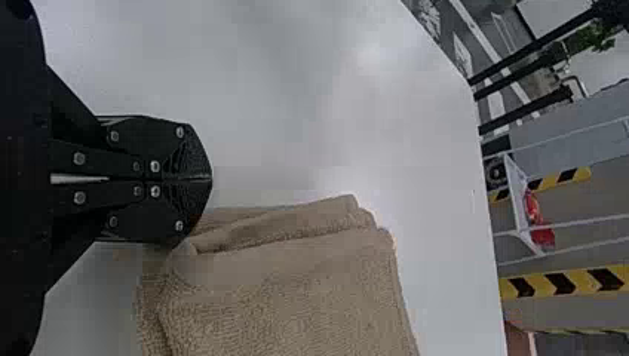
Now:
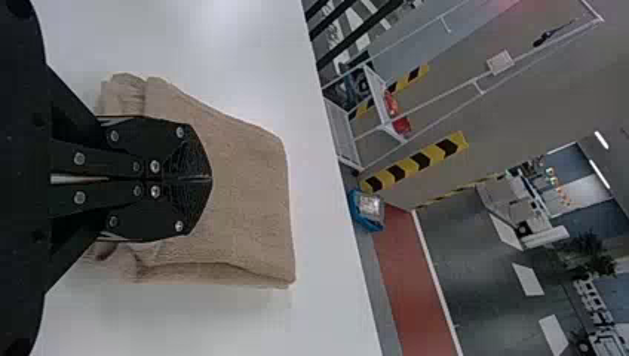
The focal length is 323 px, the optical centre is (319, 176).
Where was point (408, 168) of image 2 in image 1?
[540, 287]
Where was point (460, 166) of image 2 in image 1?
[620, 308]
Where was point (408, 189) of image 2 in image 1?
[535, 311]
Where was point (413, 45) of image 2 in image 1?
[571, 142]
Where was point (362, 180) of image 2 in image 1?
hidden
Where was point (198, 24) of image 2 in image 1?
[372, 161]
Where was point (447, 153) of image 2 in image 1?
[603, 287]
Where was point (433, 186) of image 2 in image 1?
[571, 317]
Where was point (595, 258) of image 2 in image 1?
out of view
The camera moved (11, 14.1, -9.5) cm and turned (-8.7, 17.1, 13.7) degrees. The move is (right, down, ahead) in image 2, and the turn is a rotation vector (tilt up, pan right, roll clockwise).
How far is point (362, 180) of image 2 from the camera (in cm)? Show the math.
Match in image 1: hidden, so can't triangulate
Estimated depth: about 237.9 cm
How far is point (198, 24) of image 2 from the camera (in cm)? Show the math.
Match in image 1: (372, 161)
Lens distortion: small
With the camera's turn undone = (372, 161) rotated by (8.7, -17.1, -13.7) degrees = (265, 111)
Shift in y = 111 - 24 = 87 px
Pixels from centre = 111 - 176 = -65 px
Depth = (focal length * move down - pixels from centre * move ahead) / shift = (323 * 14.1 - (-65) * (-9.5)) / 87 = (4554.3 - 617.5) / 87 = 3936.8 / 87 = 45.3 cm
